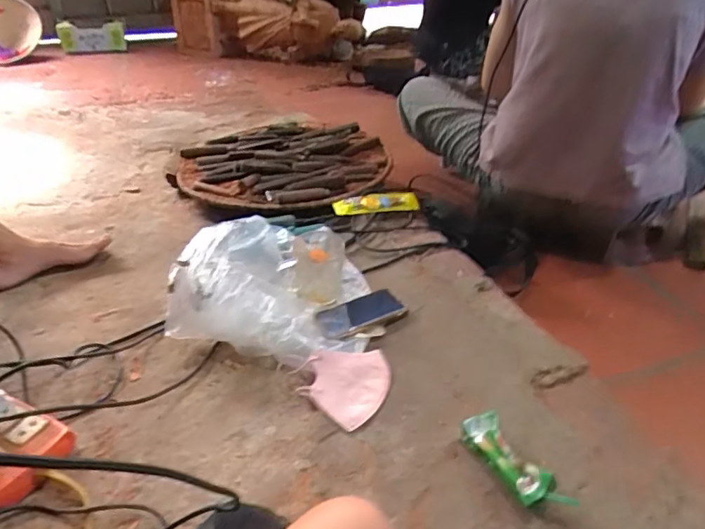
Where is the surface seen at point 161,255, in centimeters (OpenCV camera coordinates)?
(-38.1, -1.7, 103.9)

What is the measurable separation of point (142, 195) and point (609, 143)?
0.998 meters

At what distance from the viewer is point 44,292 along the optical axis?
37.16 inches

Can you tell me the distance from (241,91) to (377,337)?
1.501 metres

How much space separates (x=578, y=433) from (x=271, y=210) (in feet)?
2.216

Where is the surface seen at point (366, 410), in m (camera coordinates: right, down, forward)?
(0.019, 0.193, 0.688)

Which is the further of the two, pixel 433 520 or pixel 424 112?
pixel 424 112

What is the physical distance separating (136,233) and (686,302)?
1.083 meters

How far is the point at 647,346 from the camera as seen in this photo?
845mm

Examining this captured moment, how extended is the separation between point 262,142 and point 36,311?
0.642 meters

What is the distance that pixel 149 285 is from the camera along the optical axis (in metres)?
0.938

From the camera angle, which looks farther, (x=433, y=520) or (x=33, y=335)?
(x=33, y=335)

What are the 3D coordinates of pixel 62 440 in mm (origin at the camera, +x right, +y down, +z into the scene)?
(-360, 219, 646)

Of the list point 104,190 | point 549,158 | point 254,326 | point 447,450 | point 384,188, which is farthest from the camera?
point 104,190

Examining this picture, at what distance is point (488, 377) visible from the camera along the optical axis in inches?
27.93

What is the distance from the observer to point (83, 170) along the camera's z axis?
1.329 meters

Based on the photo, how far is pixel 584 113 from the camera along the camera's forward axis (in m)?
0.893

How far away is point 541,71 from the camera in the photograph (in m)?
0.878

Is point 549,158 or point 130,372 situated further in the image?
point 549,158

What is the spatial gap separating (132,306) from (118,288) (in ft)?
0.222

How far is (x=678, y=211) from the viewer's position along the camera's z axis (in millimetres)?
1072

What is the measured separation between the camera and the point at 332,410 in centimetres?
68.5

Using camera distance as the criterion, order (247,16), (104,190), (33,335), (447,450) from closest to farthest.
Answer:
(447,450) → (33,335) → (104,190) → (247,16)
